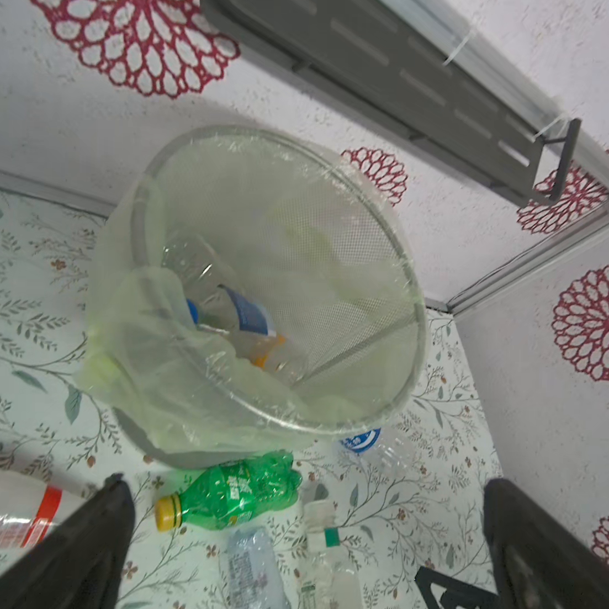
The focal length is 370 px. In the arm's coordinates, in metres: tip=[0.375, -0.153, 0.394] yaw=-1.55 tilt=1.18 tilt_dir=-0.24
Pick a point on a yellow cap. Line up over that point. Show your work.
Yellow cap: at (169, 507)
Where the gripper would land: (109, 559)
Error right in the picture: about 0.038 m
Error up in the picture: about 0.039 m
Picture right, in the arm's axes = (cos(yaw), sin(yaw)) = (cos(-1.55), sin(-1.55)) = (0.021, -1.000)
Picture up, in the arm's axes = (-sin(yaw), cos(yaw)) = (1.000, 0.021)
Move = error right * picture right + error up * picture up = 0.038 * (0.021, -1.000) + 0.039 * (1.000, 0.021) = (0.040, -0.037) m
Target = tip + move = (0.375, -0.153) + (0.040, -0.037) = (0.415, -0.190) m
Length of the move = sqrt(0.040^2 + (-0.037)^2) = 0.054 m
Lined up before moving (within 0.02 m)? 0.054 >= 0.02, so no
